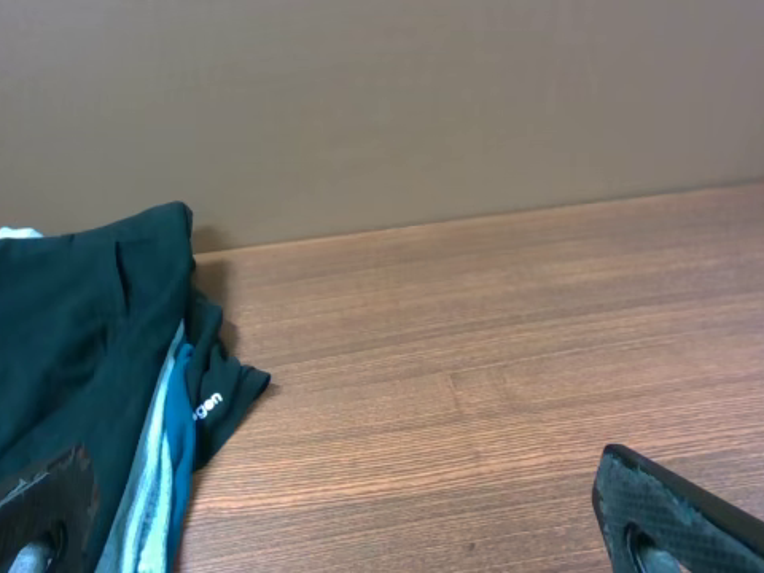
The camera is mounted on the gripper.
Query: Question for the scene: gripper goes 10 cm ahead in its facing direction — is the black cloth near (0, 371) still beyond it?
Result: yes
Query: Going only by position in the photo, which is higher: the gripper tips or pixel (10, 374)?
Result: Pixel (10, 374).
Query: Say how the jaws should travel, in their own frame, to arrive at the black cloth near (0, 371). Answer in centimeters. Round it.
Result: 24 cm left, 13 cm down and 22 cm forward.
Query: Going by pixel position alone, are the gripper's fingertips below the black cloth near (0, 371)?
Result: Yes.
